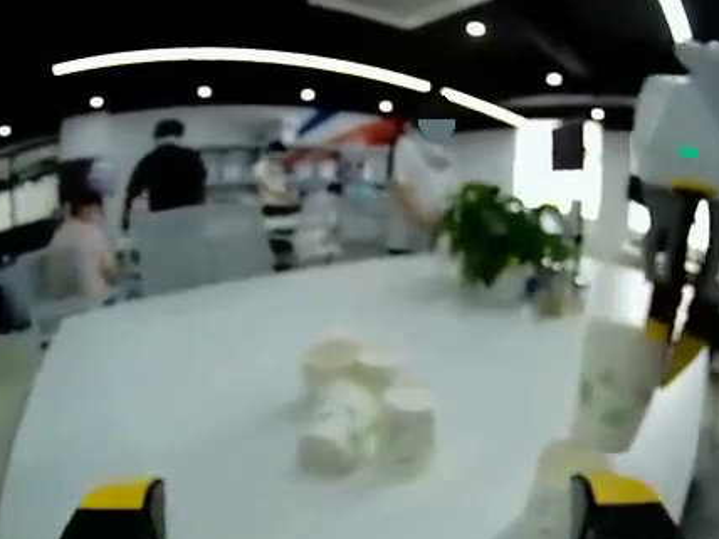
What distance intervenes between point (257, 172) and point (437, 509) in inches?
162.67

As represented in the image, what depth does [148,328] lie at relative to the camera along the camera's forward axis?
70.9 centimetres

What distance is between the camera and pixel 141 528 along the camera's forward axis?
0.06 meters

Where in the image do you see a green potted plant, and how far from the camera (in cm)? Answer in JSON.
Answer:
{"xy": [499, 232], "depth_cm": 76.2}

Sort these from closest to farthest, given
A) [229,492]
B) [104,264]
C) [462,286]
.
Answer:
1. [229,492]
2. [462,286]
3. [104,264]

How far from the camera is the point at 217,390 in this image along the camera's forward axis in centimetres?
47.3

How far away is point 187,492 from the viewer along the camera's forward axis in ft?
0.90

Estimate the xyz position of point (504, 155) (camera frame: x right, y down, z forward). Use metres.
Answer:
(2.463, -2.046, 5.630)

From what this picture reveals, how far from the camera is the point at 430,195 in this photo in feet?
5.26

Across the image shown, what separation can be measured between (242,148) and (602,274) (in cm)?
471.0

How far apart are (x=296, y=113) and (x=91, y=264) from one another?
14.002 ft

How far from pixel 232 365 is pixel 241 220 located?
0.72 meters

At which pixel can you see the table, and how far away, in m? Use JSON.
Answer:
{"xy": [204, 470], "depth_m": 0.310}

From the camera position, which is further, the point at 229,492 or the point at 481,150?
the point at 481,150

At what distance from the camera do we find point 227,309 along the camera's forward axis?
2.728 feet

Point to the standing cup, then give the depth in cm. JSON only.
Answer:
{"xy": [563, 465], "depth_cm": 20.9}

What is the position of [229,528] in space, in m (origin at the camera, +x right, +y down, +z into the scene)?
(-0.118, 0.223, 0.240)

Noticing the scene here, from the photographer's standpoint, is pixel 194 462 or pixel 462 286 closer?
pixel 194 462

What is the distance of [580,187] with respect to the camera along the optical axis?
4.72 metres

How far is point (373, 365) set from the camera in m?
0.39
